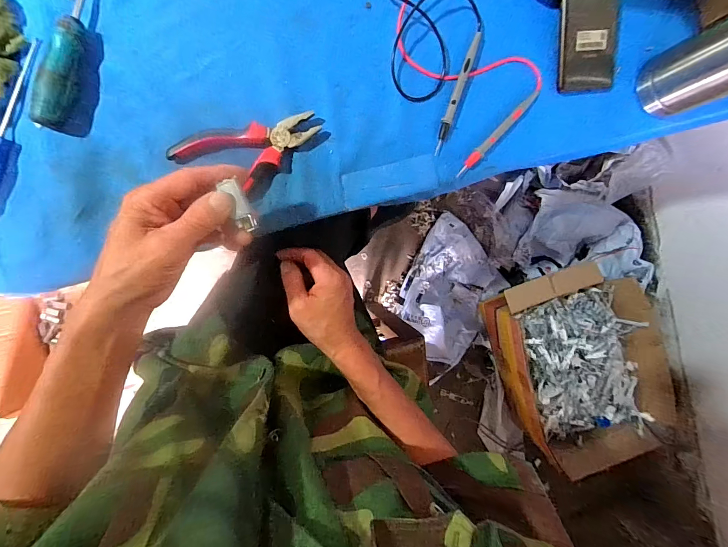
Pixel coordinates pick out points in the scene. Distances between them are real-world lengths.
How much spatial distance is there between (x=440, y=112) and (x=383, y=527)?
1.347 ft

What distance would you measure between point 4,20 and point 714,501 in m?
1.641

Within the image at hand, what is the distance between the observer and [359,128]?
407 mm

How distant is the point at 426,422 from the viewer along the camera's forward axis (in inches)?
16.54

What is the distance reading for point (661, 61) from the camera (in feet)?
1.424

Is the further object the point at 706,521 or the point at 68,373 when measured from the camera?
the point at 706,521

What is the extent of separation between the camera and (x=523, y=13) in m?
0.434

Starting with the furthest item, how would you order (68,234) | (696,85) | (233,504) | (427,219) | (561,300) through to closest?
1. (427,219)
2. (561,300)
3. (696,85)
4. (68,234)
5. (233,504)

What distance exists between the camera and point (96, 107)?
37.0 cm

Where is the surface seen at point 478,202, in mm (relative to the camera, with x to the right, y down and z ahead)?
(341, -209, 1049)

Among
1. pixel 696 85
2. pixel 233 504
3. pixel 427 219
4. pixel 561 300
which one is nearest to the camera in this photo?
pixel 233 504

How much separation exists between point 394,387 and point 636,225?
0.821 metres

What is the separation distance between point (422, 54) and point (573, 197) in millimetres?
698

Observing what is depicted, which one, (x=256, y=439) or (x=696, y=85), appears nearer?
(x=256, y=439)

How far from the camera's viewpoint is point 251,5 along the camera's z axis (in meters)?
0.388

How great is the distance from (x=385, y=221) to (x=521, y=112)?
1.740 feet

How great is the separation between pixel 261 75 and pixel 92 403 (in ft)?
1.177

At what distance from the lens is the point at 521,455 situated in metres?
1.110

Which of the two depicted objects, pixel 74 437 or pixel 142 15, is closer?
pixel 74 437

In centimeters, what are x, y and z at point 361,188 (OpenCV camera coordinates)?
(-0.3, -10.0, 41.4)

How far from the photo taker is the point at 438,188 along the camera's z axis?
17.00 inches

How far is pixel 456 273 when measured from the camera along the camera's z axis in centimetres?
109.9

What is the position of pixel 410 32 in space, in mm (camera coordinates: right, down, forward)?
(54, -279, 409)
